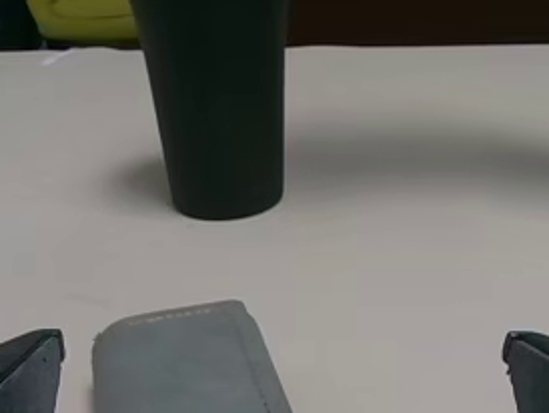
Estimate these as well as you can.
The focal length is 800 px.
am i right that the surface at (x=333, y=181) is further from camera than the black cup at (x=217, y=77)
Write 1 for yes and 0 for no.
1
